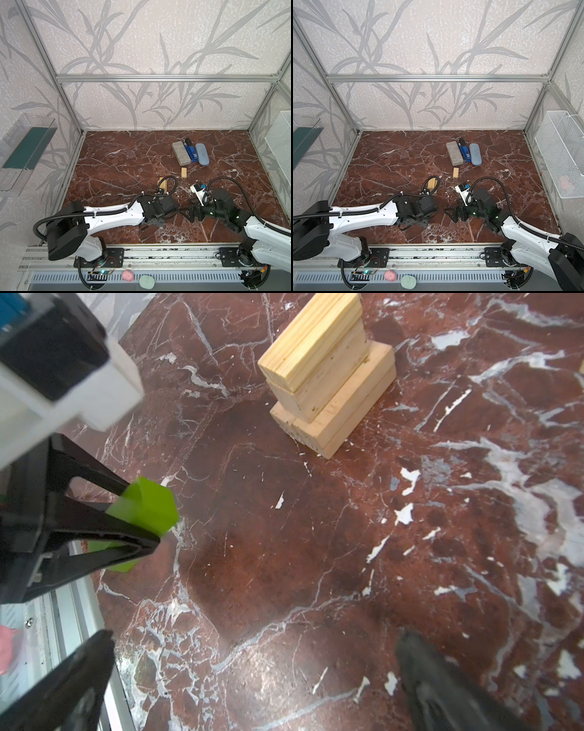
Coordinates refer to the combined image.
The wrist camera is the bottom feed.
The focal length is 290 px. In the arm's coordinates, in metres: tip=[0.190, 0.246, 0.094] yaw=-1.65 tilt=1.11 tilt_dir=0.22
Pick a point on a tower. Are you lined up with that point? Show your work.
Tower: pixel (329, 370)
Spot straight below the gripper: (329, 653)
Offset right in the image ≈ 0.039 m
Offset up in the image ≈ 0.142 m
Image right, in the arm's axes = (cos(yaw), sin(yaw)) = (cos(-1.65), sin(-1.65)) = (-0.079, -0.997)
Image up, in the arm's axes = (-sin(yaw), cos(yaw)) = (0.997, -0.079)
Move = offset right × image right + offset up × image up = 0.039 × (-0.079, -0.997) + 0.142 × (0.997, -0.079) = (0.138, -0.050) m
Target = tip + move = (0.190, 0.246) + (0.138, -0.050) = (0.328, 0.196) m
Distance to move = √(0.138² + (-0.050)²) = 0.147 m
Lined up (within 0.02 m)? 0.147 ≥ 0.02, so no
